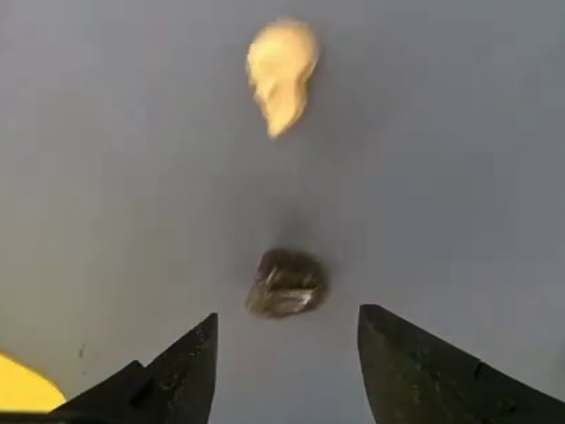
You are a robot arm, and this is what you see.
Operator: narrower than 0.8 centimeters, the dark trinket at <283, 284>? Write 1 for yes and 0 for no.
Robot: 0
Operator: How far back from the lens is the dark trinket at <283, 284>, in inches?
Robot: 4.8 inches
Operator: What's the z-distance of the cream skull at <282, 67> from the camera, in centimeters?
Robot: 9.9 centimeters
